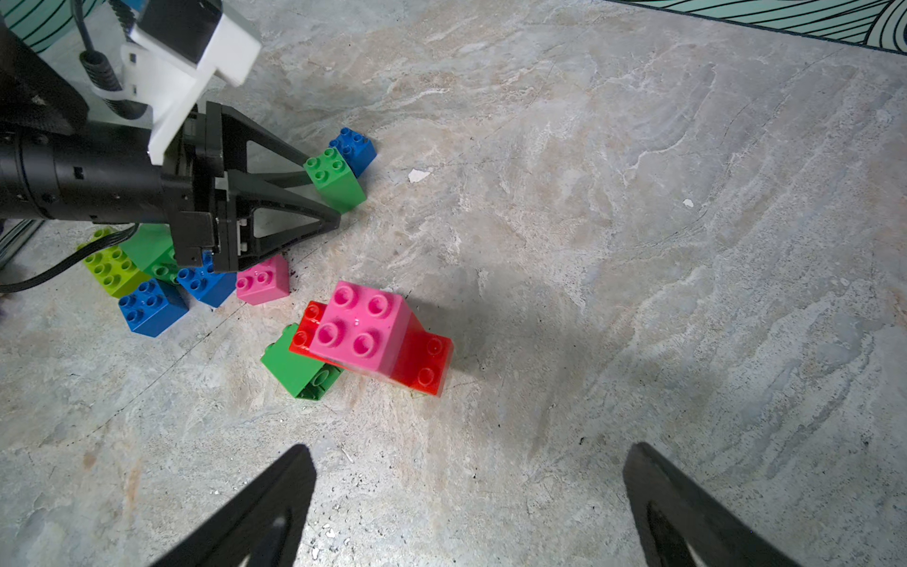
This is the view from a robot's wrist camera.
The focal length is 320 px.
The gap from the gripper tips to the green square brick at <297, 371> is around 16.3cm.
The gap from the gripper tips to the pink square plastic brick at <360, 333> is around 6.2cm.
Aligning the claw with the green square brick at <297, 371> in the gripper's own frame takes 11.2cm to the left and 5.8cm down.
